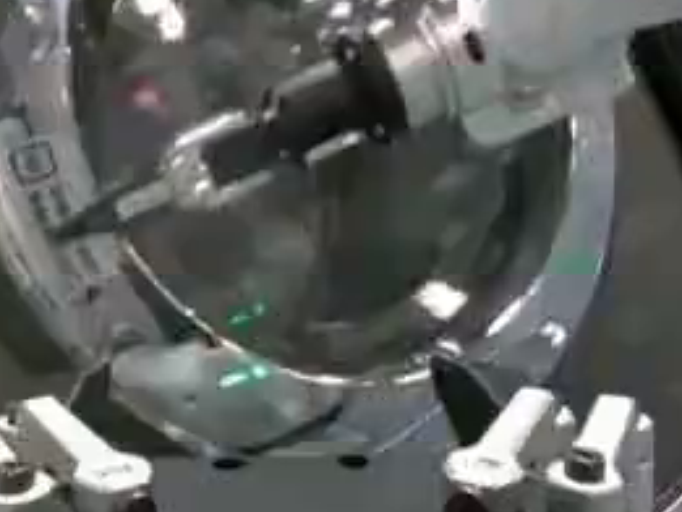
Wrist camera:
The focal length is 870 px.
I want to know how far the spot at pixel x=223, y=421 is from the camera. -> 56.2 cm.
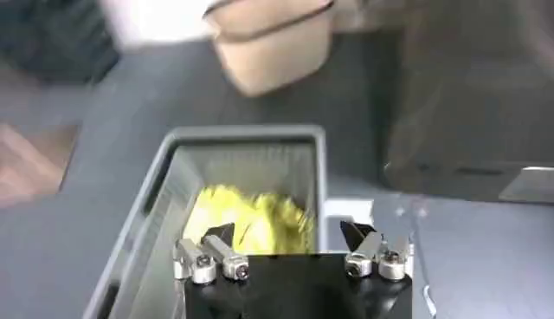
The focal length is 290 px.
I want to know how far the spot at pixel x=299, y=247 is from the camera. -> 61.5 cm.
